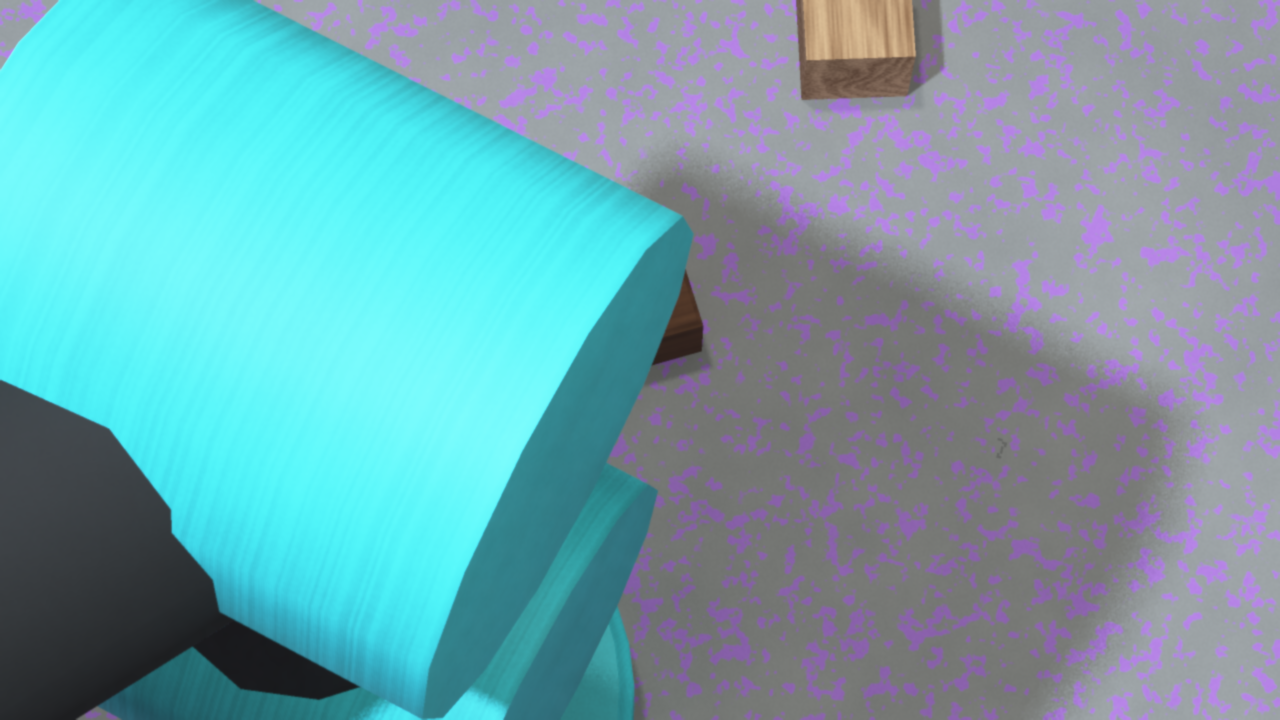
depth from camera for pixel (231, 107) 54.8 cm.
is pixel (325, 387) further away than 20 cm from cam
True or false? True.
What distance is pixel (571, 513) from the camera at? 61.4 cm.
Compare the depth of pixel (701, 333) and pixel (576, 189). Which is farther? Pixel (701, 333).
